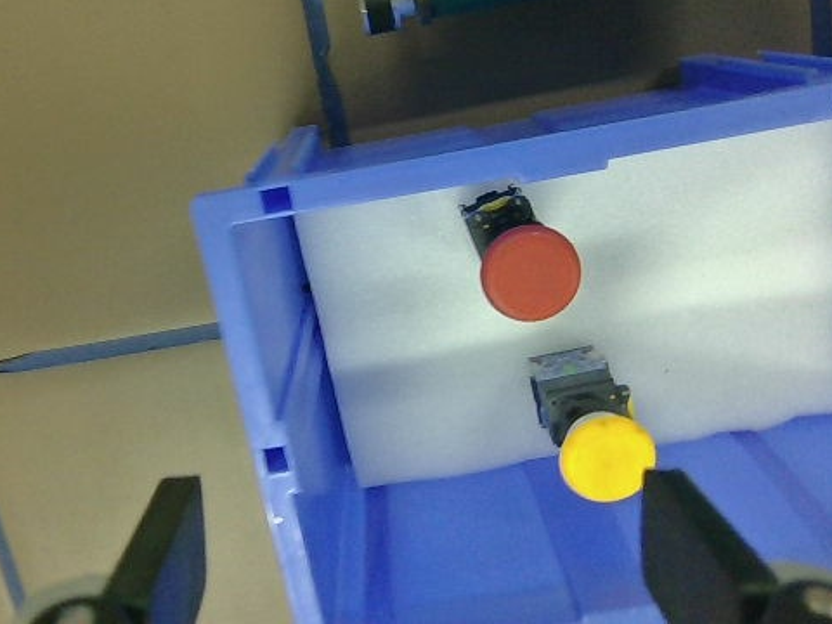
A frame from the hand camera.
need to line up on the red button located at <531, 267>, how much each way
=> right by 2.1 inches and up by 0.7 inches
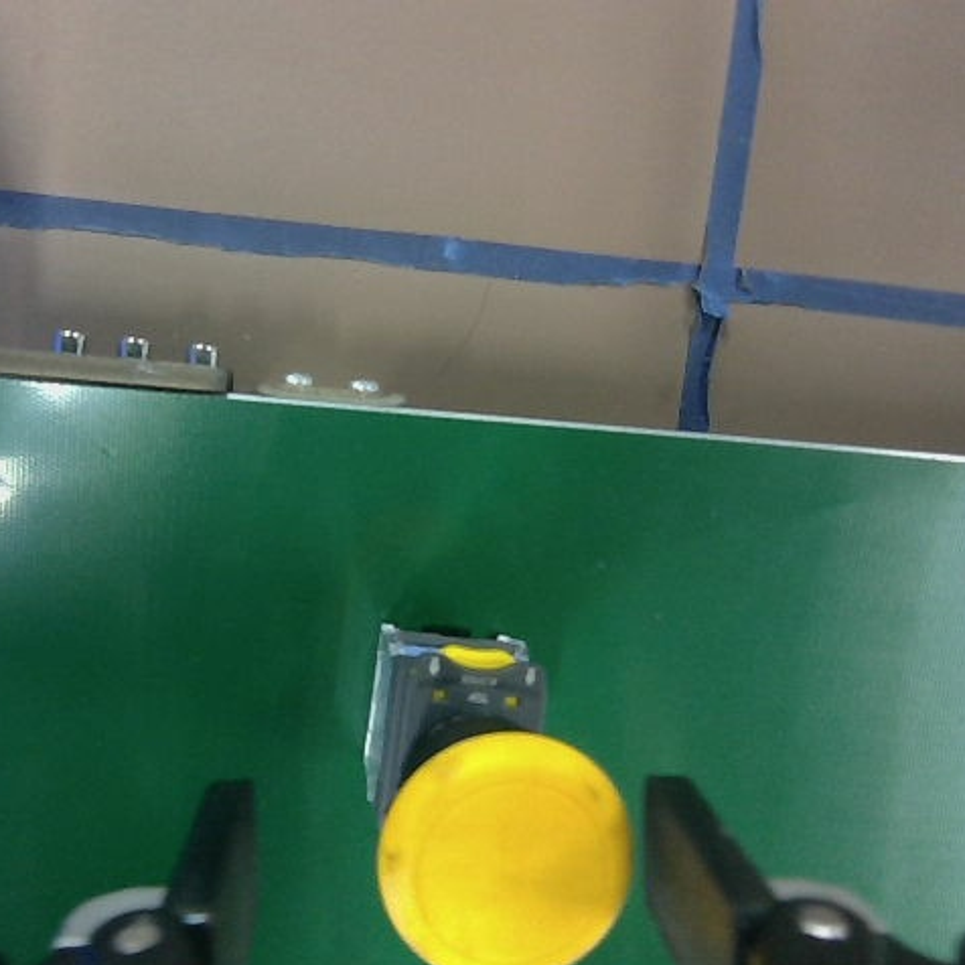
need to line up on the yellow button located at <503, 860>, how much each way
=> right by 0.3 inches and down by 0.0 inches
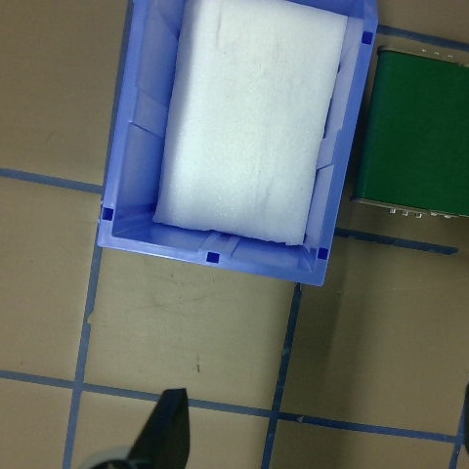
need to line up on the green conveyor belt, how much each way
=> right by 6.5 inches and up by 4.8 inches
